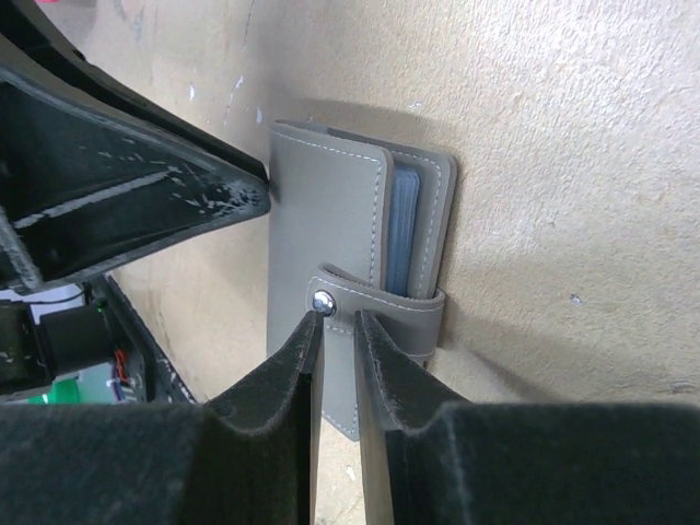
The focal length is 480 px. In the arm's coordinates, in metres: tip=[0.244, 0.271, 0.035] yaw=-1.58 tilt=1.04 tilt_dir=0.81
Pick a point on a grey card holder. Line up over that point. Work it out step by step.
Grey card holder: at (336, 257)
Going straight down, the gripper lands at: (398, 301)
Error right in the picture ≈ -0.011 m
Error up in the picture ≈ 0.016 m
Picture right, in the arm's axes = (cos(yaw), sin(yaw)) = (cos(-1.58), sin(-1.58)) = (-0.009, -1.000)
Picture up, in the arm's axes = (-sin(yaw), cos(yaw)) = (1.000, -0.009)
Move = error right × picture right + error up × picture up = -0.011 × (-0.009, -1.000) + 0.016 × (1.000, -0.009) = (0.016, 0.011) m
Target = tip + move = (0.244, 0.271) + (0.016, 0.011) = (0.260, 0.282) m
Distance to move = √(0.016² + 0.011²) = 0.019 m
Already lined up (within 0.02 m)? 0.019 < 0.02, so yes
